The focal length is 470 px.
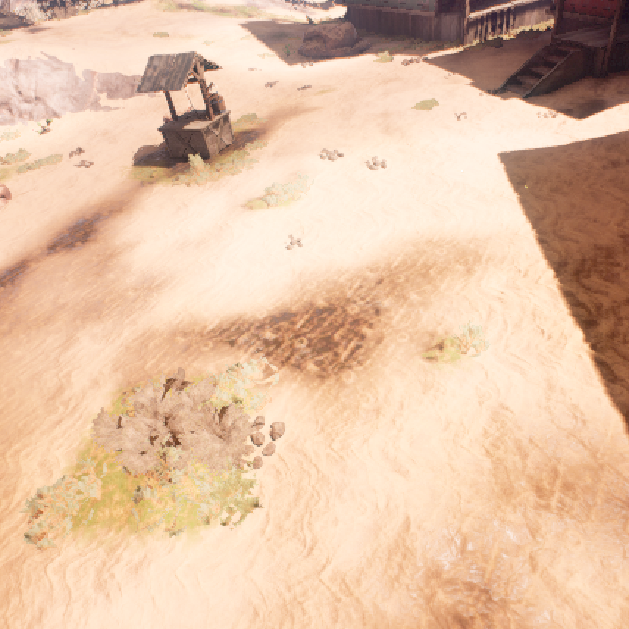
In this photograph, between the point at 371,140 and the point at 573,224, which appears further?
the point at 371,140

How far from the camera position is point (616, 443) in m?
4.60

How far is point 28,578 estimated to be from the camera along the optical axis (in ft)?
14.7

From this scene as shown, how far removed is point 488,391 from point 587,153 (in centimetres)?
698

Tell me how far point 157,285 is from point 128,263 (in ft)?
4.58

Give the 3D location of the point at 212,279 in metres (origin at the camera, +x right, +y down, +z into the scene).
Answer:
(-1.76, -0.55, 8.25)

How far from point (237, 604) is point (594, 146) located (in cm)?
1062

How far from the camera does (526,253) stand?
7.43 metres

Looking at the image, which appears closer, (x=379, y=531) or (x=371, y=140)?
(x=379, y=531)

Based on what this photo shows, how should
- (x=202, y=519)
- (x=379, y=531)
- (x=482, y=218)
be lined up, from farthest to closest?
(x=482, y=218) > (x=202, y=519) > (x=379, y=531)

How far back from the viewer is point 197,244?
940 centimetres

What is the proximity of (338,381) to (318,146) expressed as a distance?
841 centimetres

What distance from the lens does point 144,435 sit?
17.7 ft

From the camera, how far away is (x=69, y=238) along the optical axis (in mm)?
10758

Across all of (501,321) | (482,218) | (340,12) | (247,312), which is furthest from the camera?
(340,12)

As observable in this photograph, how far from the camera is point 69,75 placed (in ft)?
64.8

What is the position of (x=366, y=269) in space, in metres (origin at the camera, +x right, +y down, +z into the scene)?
(0.85, -0.69, 7.80)

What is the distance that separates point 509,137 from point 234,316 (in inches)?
312

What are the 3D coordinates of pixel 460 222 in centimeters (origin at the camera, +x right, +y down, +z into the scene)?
(259, -158, 851)

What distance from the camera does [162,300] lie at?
8011 millimetres

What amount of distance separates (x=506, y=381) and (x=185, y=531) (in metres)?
3.95

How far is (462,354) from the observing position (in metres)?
5.92

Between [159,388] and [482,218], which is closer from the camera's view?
[159,388]
